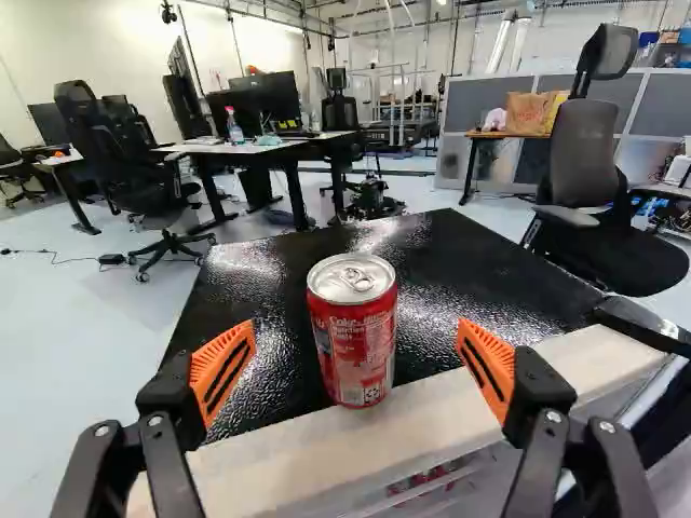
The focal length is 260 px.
Prompt: What's the physical length of the red drink can? Tell me briefly.
Response: around 112 mm

Prompt: What width must the gripper clear to close on the red drink can? Answer in a sentence.
Response: That'd be about 52 mm.

Prompt: What depth would a depth sensor at the camera report for the red drink can? Answer in a sentence.
Response: Its depth is about 148 mm.

